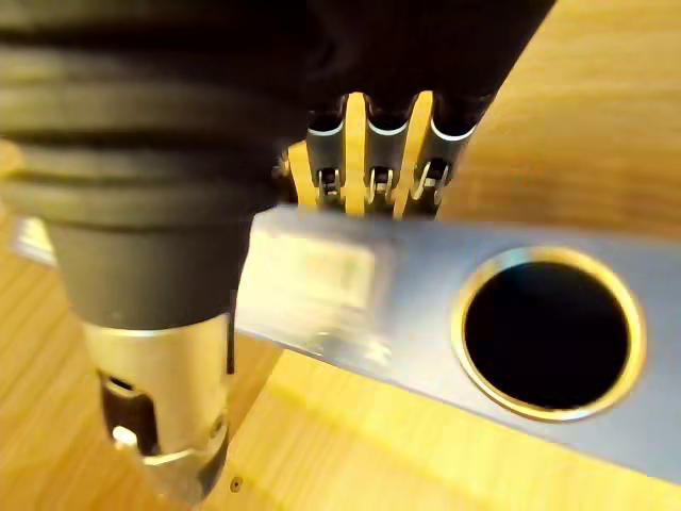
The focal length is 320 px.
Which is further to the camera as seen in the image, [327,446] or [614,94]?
[327,446]

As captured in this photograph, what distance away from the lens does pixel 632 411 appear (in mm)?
79

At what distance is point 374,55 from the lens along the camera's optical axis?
0.063 m

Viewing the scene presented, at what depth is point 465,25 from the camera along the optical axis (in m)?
0.058

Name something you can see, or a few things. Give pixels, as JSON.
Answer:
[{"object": "folder", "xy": [426, 309]}]

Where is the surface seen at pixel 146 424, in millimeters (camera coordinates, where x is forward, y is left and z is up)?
(70, 40, -34)

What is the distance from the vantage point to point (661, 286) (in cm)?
8.3

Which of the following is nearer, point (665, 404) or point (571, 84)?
point (665, 404)

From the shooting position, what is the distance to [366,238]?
0.402 feet

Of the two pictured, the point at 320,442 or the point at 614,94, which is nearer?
the point at 614,94

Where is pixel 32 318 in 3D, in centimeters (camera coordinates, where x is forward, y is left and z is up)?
(21.3, 19.8, -3.4)

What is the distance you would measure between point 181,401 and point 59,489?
0.286 metres

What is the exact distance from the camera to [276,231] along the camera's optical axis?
0.129 meters

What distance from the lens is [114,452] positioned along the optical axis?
0.276 meters

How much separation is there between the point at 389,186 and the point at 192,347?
102mm

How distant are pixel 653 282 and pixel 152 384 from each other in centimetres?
12.5

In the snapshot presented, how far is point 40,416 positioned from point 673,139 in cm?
41.9

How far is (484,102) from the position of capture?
0.306 feet
